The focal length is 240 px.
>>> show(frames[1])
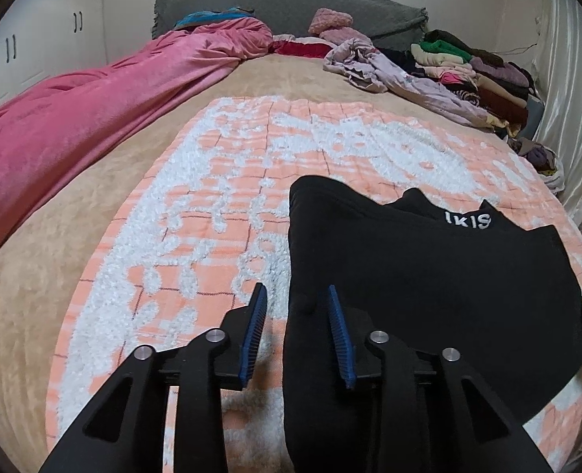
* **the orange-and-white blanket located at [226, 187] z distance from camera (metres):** 0.250
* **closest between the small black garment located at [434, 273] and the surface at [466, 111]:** small black garment located at [434, 273]
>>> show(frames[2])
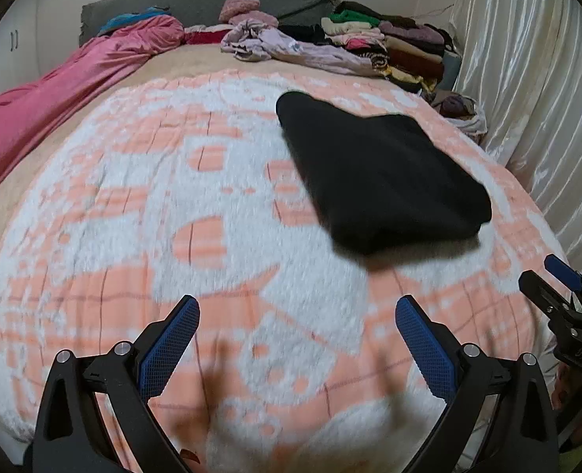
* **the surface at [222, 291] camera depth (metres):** 0.161
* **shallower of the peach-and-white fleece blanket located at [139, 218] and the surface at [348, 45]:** peach-and-white fleece blanket located at [139, 218]
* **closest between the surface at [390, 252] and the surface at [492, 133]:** surface at [390, 252]
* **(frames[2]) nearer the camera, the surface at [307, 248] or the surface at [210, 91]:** surface at [307, 248]
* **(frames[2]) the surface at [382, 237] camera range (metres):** 0.182
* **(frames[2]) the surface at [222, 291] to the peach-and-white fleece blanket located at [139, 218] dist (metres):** 0.111
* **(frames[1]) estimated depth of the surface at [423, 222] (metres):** 0.191
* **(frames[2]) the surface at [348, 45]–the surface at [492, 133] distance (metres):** 1.124
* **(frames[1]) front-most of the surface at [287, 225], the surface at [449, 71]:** surface at [287, 225]
